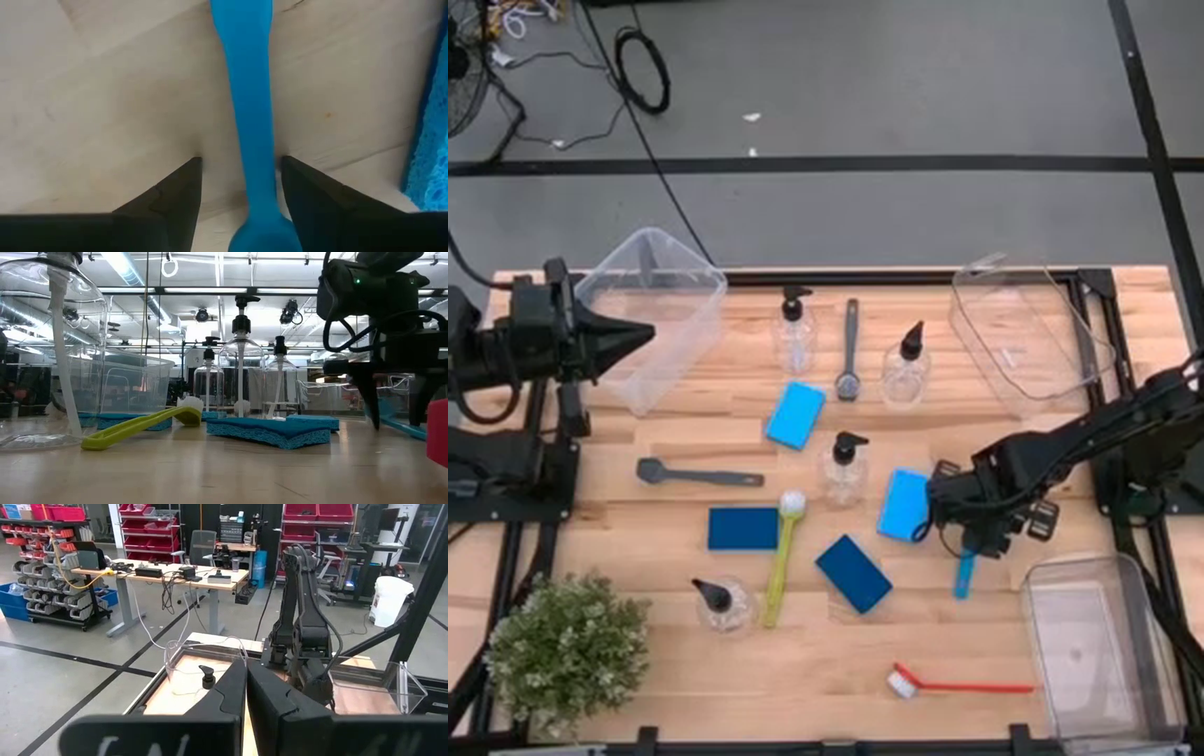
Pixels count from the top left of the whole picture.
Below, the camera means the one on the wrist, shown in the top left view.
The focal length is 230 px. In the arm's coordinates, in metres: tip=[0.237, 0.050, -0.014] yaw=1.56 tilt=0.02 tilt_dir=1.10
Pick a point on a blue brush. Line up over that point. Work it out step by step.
Blue brush: pixel (246, 105)
Where the gripper would land: (244, 165)
Offset right in the image ≈ -0.001 m
Offset up in the image ≈ 0.033 m
Image right, in the arm's axes = (cos(yaw), sin(yaw)) = (cos(1.56), sin(1.56)) = (0.011, 1.000)
Image up, in the arm's axes = (-sin(yaw), cos(yaw)) = (-1.000, 0.011)
Move = offset right × image right + offset up × image up = -0.001 × (0.011, 1.000) + 0.033 × (-1.000, 0.011) = (-0.033, -0.001) m
Goal = tip + move = (0.237, 0.050) + (-0.033, -0.001) = (0.204, 0.049) m
Length of the move = √((-0.033)² + (-0.001)²) = 0.033 m
Already lined up (within 0.02 m)? 0.033 ≥ 0.02, so no
